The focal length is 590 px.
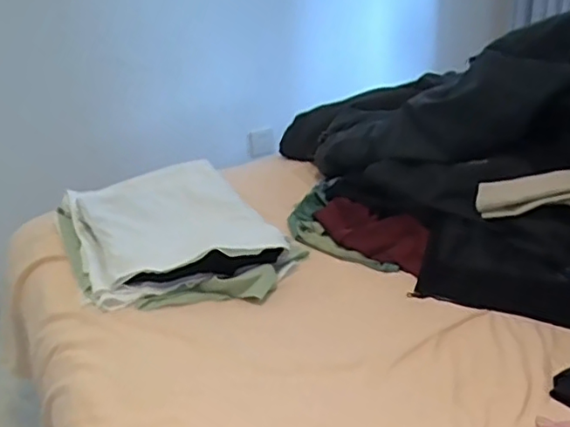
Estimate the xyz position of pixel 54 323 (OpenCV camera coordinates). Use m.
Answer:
(-0.363, 0.174, 0.927)

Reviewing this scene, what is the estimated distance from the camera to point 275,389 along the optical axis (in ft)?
2.437

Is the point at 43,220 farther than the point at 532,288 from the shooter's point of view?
Yes

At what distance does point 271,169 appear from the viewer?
1271 millimetres

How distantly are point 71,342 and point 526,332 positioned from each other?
65.3cm

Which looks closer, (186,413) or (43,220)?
(186,413)

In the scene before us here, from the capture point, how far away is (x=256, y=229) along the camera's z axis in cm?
100.3

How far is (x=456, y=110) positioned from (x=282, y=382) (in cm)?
51.7

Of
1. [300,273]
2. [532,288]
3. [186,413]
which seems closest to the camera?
[186,413]

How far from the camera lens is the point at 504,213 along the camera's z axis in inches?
35.88

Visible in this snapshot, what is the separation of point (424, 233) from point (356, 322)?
206 mm

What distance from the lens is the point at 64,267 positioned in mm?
1013

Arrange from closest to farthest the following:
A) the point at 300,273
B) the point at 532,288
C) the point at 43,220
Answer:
the point at 532,288
the point at 300,273
the point at 43,220

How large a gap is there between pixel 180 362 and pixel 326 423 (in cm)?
21.3

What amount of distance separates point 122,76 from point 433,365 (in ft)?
5.958

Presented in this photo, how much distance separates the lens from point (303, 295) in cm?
91.4

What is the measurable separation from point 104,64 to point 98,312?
1.521 meters

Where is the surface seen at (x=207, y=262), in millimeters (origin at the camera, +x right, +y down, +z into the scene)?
(-121, 77, 915)

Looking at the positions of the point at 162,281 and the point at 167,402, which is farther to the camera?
the point at 162,281

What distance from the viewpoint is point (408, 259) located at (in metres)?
0.960

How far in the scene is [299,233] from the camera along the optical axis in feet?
3.498

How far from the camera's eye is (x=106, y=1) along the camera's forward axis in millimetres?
2061

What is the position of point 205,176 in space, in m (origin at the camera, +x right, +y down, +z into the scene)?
(-0.157, -0.073, 1.166)
